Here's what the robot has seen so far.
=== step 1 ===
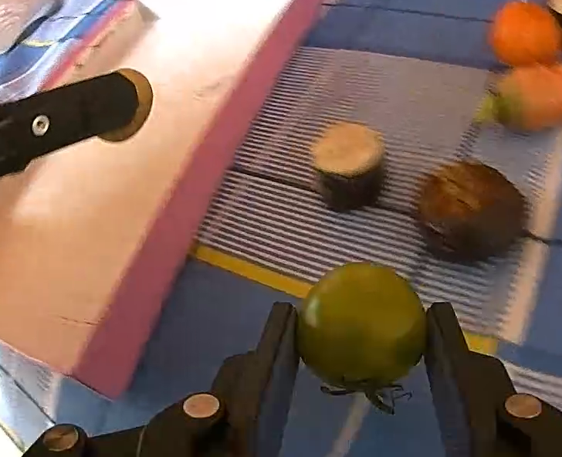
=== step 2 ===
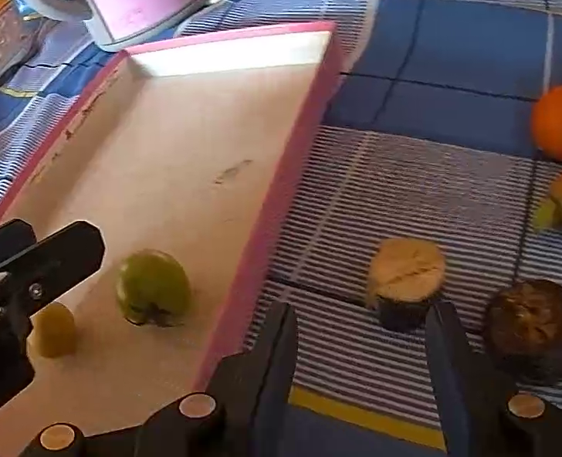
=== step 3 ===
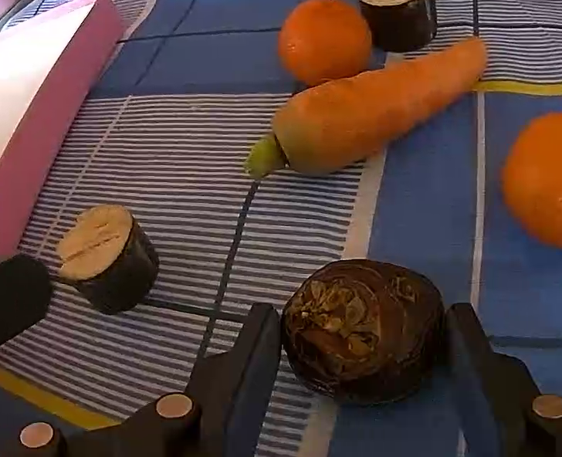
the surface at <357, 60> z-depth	7.0 inches
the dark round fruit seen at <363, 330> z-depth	4.2 inches
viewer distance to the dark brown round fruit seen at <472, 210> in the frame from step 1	6.0 inches
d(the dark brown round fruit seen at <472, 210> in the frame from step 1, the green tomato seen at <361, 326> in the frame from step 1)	2.9 inches
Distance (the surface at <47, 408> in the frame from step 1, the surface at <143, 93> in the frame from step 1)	6.0 inches
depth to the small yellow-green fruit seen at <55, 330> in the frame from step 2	7.8 inches
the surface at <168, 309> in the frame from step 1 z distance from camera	7.6 inches
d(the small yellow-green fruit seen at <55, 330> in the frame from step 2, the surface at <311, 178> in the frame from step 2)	5.9 inches
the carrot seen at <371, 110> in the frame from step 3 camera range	6.0 inches
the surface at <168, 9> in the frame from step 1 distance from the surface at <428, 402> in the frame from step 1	14.2 inches
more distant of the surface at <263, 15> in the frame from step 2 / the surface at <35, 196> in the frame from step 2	the surface at <263, 15> in the frame from step 2
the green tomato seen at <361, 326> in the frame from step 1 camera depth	4.1 inches
